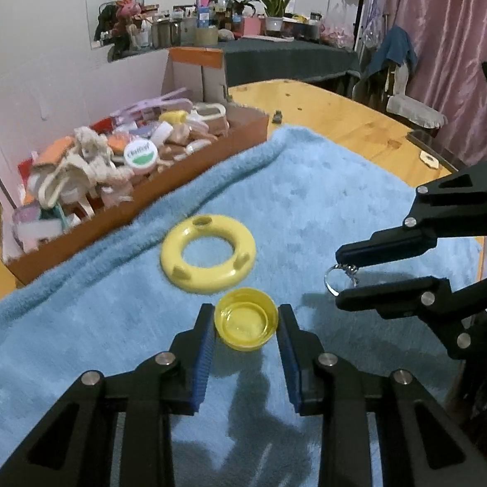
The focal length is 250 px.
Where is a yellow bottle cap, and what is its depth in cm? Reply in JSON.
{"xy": [245, 326], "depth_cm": 11.8}
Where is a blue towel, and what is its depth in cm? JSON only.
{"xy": [328, 175], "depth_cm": 25.9}
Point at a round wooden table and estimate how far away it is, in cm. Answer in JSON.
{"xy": [348, 121], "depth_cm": 38.2}
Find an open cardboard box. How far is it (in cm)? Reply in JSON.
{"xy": [120, 218], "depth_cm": 17.8}
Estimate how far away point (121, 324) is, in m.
0.150
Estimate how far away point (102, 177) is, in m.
0.176
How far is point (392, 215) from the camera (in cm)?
22.6
